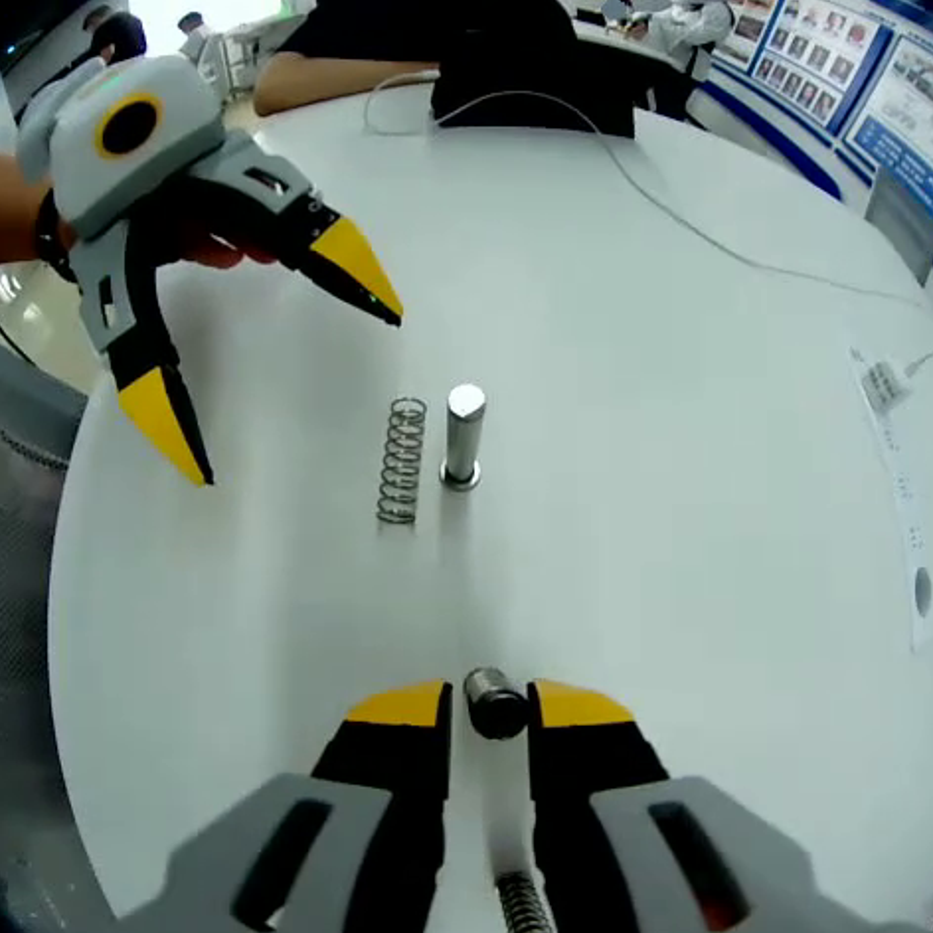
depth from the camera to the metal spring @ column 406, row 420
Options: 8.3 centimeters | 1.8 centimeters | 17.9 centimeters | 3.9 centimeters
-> 17.9 centimeters
